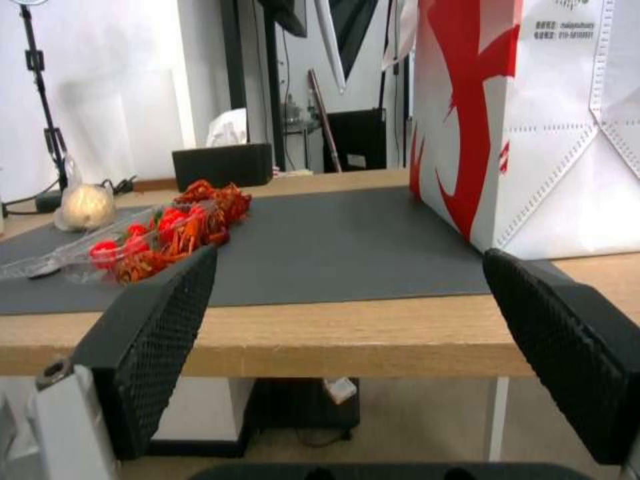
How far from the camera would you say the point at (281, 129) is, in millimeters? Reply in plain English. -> The depth is 1521 millimetres.
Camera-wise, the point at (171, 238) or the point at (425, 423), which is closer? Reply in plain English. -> Pretty sure it's the point at (171, 238).
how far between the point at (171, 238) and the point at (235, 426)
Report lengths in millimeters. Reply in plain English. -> Straight line: 927 millimetres.
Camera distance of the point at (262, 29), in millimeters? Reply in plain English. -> That's 1271 millimetres.
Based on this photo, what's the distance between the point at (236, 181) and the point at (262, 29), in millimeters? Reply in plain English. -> Best guess: 688 millimetres.
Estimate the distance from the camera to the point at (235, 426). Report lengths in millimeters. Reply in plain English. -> Close to 1170 millimetres.
